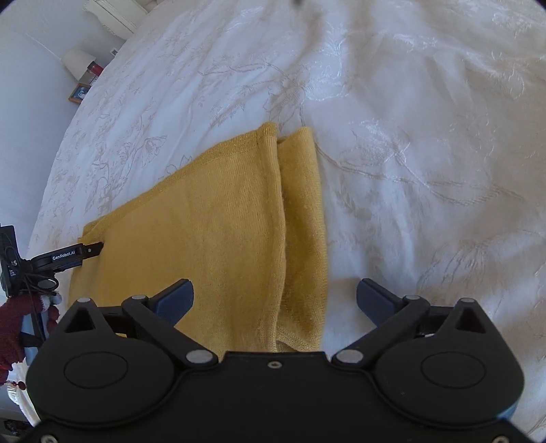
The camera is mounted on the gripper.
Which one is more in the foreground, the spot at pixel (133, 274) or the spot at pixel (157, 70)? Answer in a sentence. Looking at the spot at pixel (133, 274) and the spot at pixel (157, 70), the camera sits closer to the spot at pixel (133, 274).
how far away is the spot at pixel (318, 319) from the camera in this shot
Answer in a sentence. The estimated depth of the spot at pixel (318, 319) from the camera is 13.3 cm.
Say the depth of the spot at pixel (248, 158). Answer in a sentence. The camera sees the spot at pixel (248, 158) at a depth of 19.1 cm.
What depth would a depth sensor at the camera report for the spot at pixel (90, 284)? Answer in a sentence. The spot at pixel (90, 284) has a depth from the camera of 27.8 cm.
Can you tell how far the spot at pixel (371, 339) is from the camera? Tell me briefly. The spot at pixel (371, 339) sits 6.3 cm from the camera.
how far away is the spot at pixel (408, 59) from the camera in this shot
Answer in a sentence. The spot at pixel (408, 59) lies at roughly 15.5 cm from the camera.
